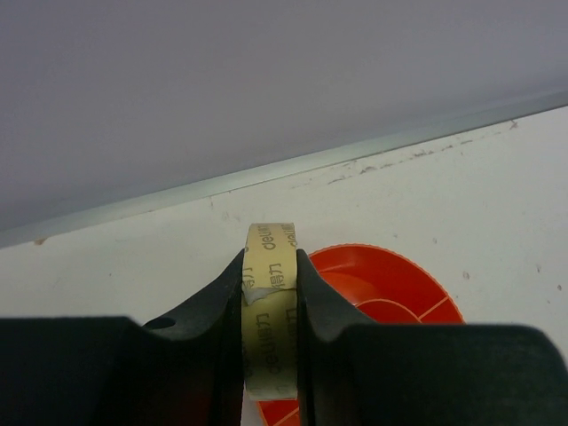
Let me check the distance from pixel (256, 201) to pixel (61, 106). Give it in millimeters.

~182 mm.

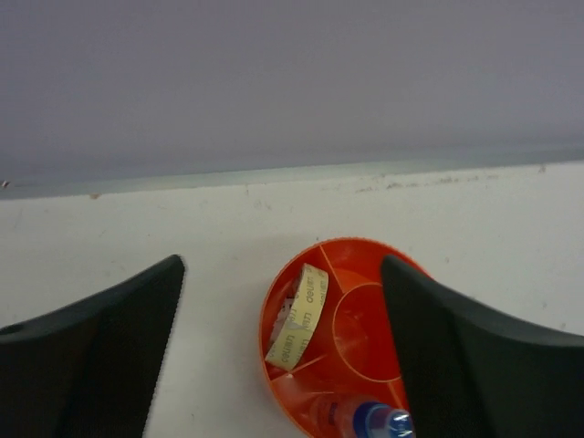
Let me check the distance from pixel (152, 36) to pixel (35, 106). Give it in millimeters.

~119 mm.

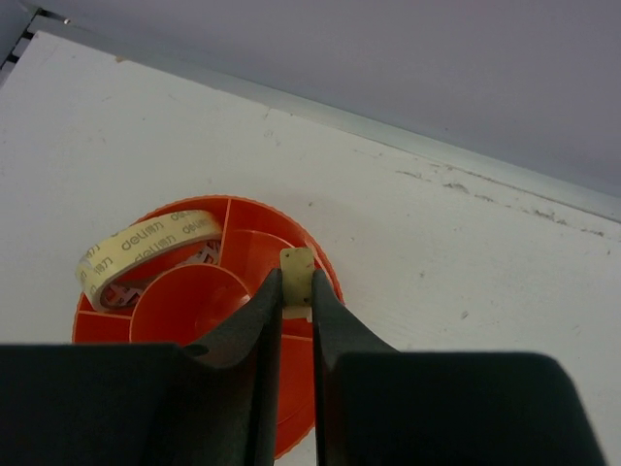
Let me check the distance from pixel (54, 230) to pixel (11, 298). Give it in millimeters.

~62 mm.

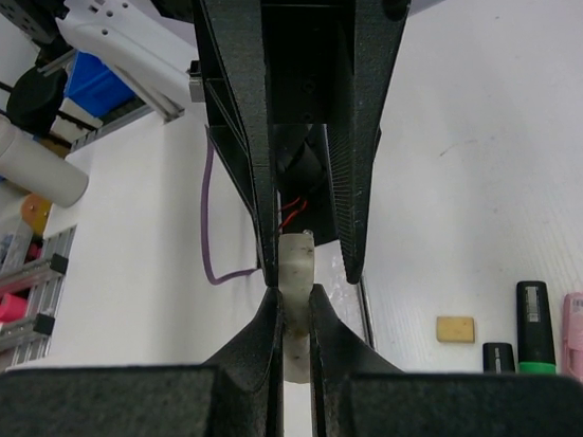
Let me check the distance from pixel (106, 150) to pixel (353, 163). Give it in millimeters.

~839 mm.

